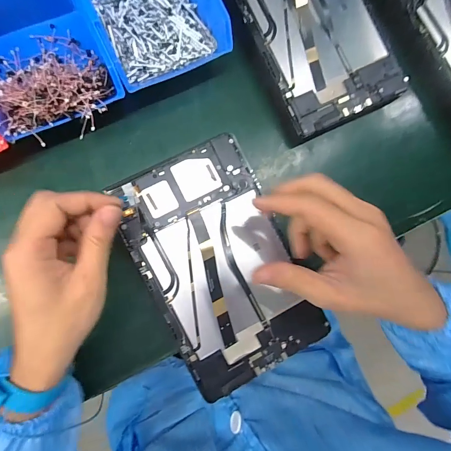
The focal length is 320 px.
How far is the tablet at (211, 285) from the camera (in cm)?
32.7
